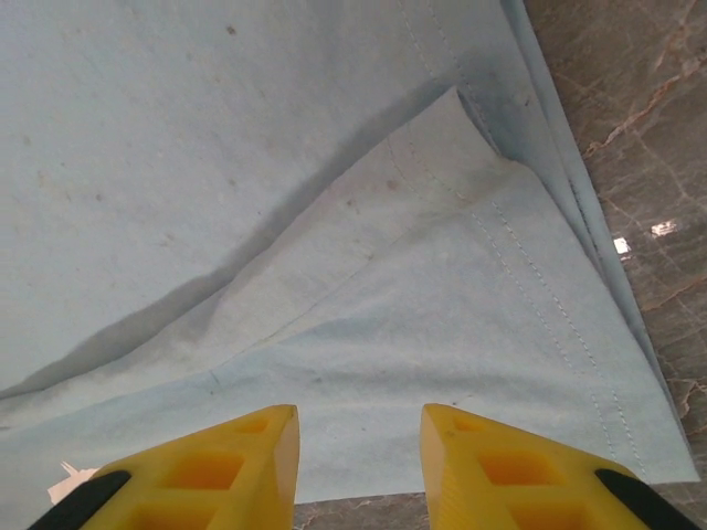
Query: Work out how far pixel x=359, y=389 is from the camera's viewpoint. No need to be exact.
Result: About 18 cm.
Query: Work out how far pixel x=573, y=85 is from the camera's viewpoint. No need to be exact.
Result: About 10 cm.
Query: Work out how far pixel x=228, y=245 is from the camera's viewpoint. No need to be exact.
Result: About 16 cm.
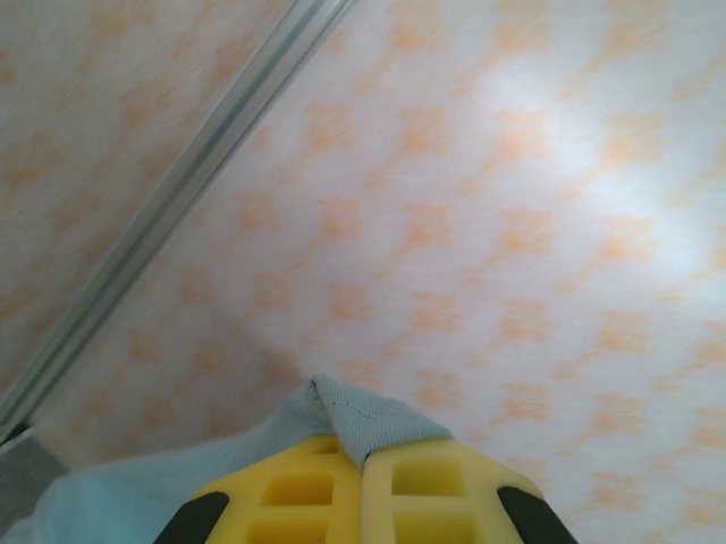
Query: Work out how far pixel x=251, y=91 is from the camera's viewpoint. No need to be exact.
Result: About 44 cm.
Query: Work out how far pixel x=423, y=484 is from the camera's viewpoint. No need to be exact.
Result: About 7 cm.
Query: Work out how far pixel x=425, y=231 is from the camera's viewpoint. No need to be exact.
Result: About 46 cm.
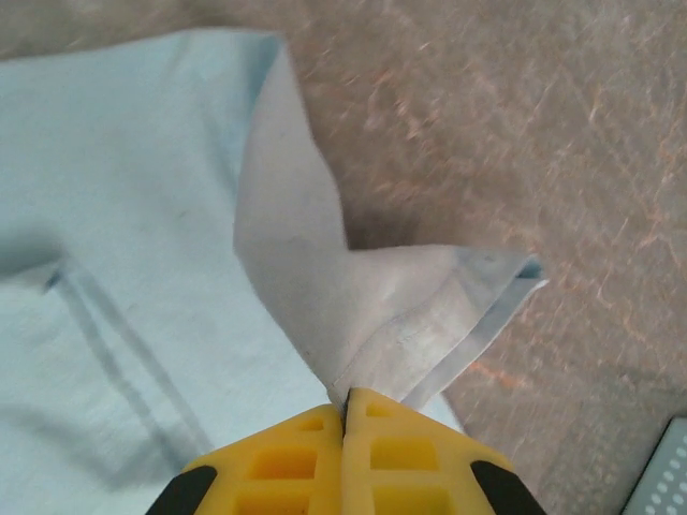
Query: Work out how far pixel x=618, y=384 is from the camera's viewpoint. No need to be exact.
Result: About 39 cm.
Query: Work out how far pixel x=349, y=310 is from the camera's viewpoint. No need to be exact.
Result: About 22 cm.
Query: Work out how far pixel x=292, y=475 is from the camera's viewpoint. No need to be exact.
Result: About 7 cm.
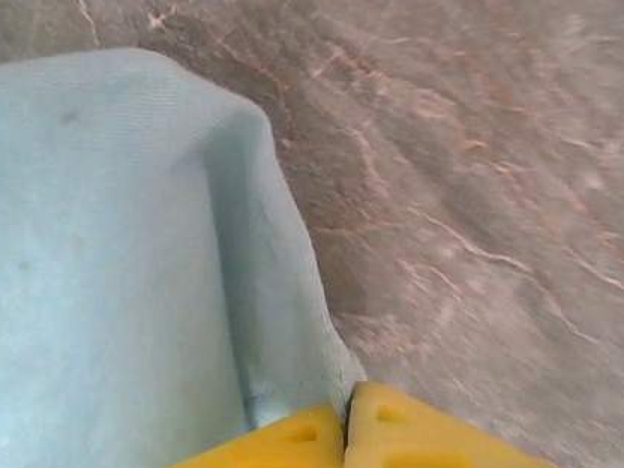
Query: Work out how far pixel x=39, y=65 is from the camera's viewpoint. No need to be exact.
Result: About 9 cm.
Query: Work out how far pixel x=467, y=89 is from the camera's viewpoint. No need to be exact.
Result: About 10 cm.
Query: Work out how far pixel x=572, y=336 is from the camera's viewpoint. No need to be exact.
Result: About 12 cm.
